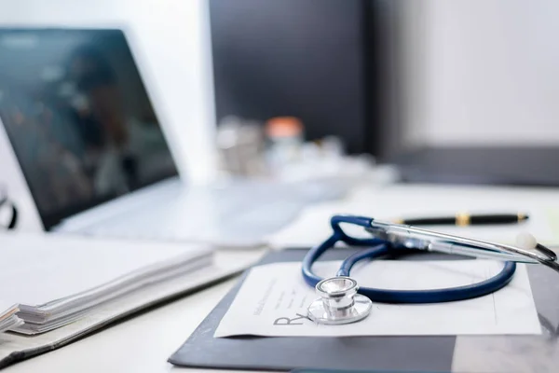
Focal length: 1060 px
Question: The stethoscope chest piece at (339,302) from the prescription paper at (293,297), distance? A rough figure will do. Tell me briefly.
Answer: 0.06 m or so.

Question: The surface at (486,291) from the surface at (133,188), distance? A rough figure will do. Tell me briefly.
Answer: 0.46 m or so.

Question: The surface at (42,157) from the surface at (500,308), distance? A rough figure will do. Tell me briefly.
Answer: 0.45 m or so.

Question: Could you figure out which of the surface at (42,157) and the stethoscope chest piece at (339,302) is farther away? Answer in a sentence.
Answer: That's the surface at (42,157).

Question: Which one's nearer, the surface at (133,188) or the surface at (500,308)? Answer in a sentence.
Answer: The closer one is the surface at (500,308).

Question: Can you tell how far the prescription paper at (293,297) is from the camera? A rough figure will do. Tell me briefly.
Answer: Depth: 0.75 m.

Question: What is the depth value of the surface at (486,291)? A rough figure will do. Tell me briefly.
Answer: 0.73 m from the camera.

